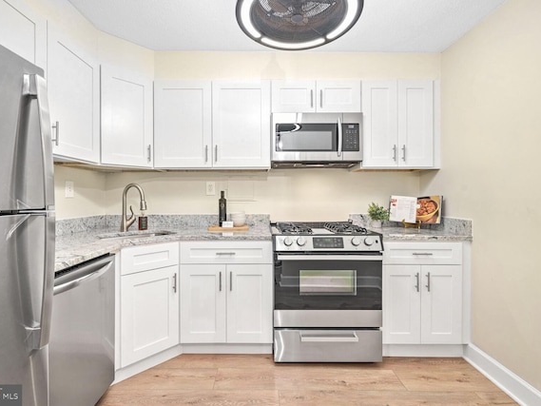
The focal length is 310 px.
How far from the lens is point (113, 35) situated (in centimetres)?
241

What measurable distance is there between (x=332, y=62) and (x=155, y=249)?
6.96 ft

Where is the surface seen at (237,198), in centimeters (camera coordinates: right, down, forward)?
(-31, -4, 294)

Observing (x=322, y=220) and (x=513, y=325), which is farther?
(x=322, y=220)

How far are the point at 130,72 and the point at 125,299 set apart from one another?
1.70 metres

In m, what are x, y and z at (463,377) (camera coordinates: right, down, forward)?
(1.28, 1.16, 2.14)

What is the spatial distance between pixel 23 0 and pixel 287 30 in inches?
55.6

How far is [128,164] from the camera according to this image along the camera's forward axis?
7.95 feet

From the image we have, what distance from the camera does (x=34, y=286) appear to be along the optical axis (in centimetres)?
99

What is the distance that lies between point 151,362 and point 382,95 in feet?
8.96

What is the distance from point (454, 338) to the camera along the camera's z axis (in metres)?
2.35

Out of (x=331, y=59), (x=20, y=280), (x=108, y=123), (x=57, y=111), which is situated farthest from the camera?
(x=331, y=59)

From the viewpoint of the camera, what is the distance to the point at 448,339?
2.35m

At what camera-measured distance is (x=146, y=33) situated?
2402 mm

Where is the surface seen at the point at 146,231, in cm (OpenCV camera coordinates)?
(-104, 24, 260)

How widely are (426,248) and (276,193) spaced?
1.32 metres

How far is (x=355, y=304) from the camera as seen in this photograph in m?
2.27

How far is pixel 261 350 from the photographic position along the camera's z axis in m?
2.38

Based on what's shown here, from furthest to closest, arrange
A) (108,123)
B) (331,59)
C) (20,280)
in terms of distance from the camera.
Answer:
1. (331,59)
2. (108,123)
3. (20,280)

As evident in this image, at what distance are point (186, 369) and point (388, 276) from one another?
1586mm

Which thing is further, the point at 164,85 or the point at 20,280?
the point at 164,85

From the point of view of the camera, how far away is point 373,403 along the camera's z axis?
185 cm
